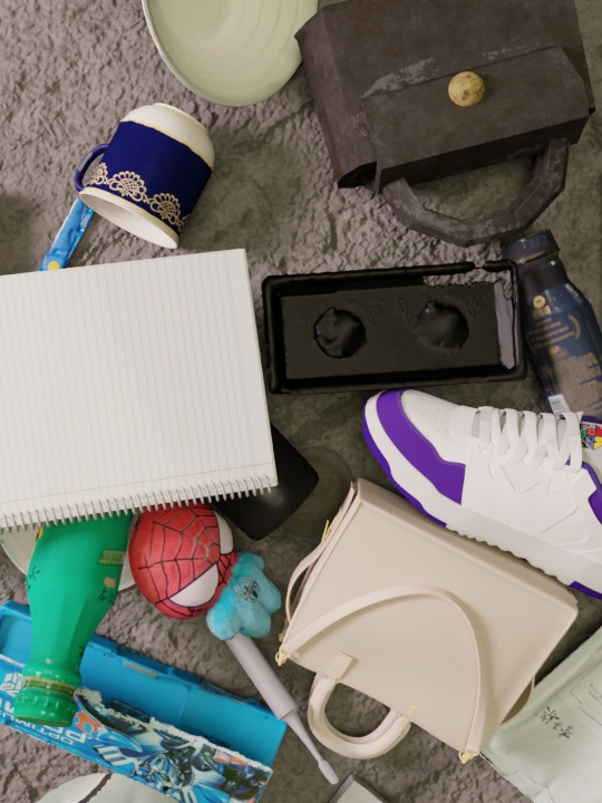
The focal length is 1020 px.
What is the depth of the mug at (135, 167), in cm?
80.2
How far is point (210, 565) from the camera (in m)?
0.747
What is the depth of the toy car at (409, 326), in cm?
78.6
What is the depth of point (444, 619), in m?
0.726
